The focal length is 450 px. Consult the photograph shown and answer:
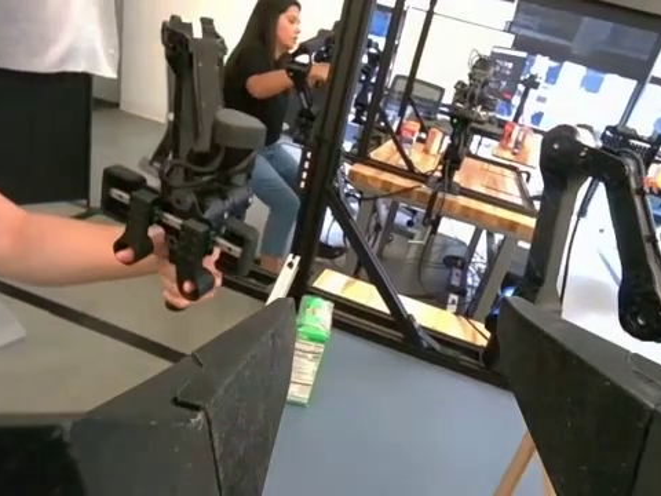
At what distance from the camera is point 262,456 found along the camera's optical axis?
8.3cm

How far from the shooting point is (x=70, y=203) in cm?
295.3

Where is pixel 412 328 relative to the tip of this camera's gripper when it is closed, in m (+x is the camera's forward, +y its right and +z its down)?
(0.635, 0.119, 0.115)

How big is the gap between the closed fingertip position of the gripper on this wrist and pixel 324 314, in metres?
0.48

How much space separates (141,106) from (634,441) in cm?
547.7

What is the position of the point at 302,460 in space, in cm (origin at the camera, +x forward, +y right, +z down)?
(52.3, -3.2, 24.7)

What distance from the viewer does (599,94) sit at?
4153 mm

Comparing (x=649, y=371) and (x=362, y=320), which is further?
(x=362, y=320)

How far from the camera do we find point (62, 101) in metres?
2.61

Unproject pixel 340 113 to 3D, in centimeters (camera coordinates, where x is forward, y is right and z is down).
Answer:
(63.8, 1.6, -19.0)

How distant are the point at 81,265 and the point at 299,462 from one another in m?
0.35

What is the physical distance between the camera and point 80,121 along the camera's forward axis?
9.023 feet

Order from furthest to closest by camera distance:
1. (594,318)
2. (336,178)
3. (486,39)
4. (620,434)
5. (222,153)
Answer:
1. (486,39)
2. (594,318)
3. (336,178)
4. (222,153)
5. (620,434)

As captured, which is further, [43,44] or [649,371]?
[43,44]

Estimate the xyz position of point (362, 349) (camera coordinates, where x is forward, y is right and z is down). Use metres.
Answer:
(0.745, 0.055, 0.168)

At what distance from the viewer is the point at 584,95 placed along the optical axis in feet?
13.75

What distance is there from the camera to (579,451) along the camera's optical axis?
0.07m

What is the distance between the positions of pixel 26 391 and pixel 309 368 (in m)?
1.42

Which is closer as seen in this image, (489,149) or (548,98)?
(489,149)

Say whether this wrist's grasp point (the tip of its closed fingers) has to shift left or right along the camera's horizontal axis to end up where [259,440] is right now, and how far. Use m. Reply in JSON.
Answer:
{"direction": "left", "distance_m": 0.031}

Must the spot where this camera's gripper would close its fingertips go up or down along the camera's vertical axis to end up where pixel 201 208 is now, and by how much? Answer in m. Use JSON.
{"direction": "up", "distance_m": 0.058}

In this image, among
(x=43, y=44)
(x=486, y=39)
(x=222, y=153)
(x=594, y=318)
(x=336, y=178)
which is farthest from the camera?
(x=486, y=39)

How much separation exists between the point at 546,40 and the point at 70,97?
3981 millimetres

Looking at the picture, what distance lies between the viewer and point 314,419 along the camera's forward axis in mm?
586

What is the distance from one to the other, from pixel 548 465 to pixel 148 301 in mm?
2243

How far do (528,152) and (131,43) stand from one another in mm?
4163

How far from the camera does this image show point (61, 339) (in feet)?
5.89
